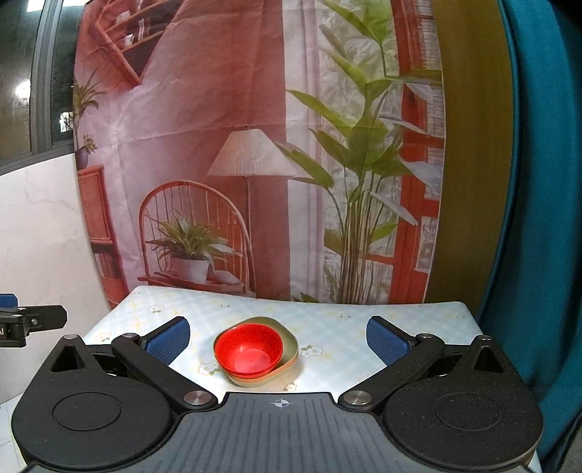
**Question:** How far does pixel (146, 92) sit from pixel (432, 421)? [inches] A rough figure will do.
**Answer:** 36

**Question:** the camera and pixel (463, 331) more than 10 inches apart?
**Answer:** Yes

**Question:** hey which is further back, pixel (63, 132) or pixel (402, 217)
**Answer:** pixel (63, 132)

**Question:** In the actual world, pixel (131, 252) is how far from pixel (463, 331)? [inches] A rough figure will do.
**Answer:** 43

